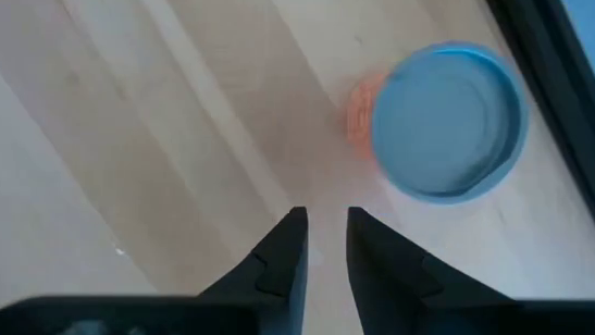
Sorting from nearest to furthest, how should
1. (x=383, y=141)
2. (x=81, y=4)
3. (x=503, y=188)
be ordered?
(x=383, y=141) < (x=81, y=4) < (x=503, y=188)

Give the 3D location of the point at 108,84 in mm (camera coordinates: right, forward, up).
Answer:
(-98, 177, 43)

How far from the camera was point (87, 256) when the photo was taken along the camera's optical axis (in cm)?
19.0

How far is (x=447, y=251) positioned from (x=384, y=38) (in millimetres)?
126

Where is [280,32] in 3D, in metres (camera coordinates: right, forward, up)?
(-0.009, 0.180, 0.070)

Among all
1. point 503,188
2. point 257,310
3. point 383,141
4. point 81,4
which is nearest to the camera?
point 257,310

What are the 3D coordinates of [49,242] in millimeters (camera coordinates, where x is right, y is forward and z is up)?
(-136, 188, -41)

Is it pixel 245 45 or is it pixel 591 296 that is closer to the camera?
pixel 245 45

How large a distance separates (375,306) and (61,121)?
0.18 metres

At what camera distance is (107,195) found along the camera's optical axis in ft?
0.61

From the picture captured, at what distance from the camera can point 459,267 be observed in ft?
0.68

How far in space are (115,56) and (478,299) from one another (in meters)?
0.19

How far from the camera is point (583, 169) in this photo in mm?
200

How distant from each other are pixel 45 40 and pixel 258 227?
0.479ft

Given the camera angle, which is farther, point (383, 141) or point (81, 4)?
point (81, 4)

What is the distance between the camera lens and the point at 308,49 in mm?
182

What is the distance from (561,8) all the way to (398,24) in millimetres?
81

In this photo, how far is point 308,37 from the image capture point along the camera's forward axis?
0.18 metres

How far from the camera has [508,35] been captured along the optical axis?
7.38 inches

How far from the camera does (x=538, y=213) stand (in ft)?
0.68

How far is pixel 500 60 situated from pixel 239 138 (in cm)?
12.3

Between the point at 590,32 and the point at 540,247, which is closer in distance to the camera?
the point at 590,32

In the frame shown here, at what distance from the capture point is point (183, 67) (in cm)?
17.9
